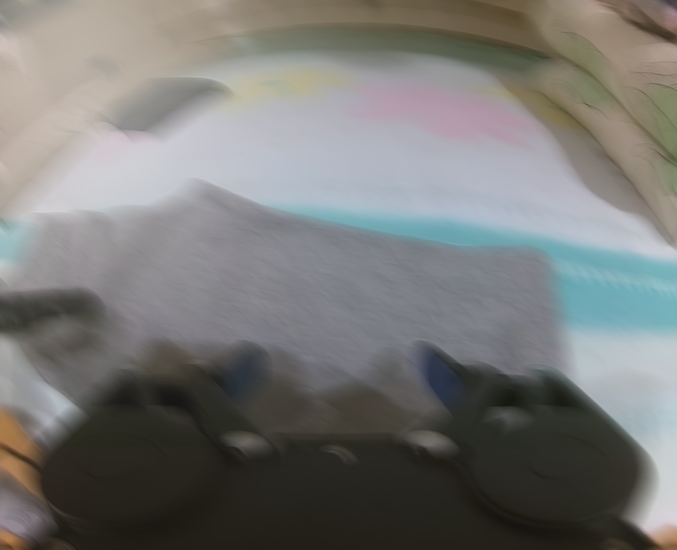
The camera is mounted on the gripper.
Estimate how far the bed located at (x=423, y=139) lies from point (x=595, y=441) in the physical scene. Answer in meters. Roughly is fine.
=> 0.39
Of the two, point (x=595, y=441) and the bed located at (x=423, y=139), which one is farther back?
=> bed located at (x=423, y=139)
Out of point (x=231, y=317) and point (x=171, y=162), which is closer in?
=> point (x=231, y=317)
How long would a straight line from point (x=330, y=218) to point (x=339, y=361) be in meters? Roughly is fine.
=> 0.14
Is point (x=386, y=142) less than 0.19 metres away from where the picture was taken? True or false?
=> False
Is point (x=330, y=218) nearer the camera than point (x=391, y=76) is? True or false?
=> True
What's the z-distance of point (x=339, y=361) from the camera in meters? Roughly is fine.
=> 0.19
